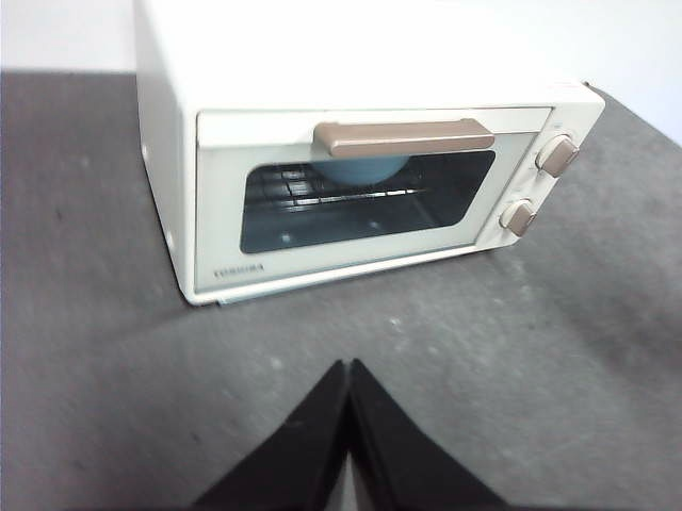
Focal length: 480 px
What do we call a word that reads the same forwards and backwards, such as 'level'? It is called a palindrome.
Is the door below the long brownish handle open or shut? It's shut.
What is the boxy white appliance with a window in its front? It is a toaster oven.
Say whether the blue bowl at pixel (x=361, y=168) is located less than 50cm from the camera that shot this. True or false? true
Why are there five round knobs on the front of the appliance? There are only two knobs.
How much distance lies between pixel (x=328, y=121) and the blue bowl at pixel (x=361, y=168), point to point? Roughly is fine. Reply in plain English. Around 9cm, point to point.
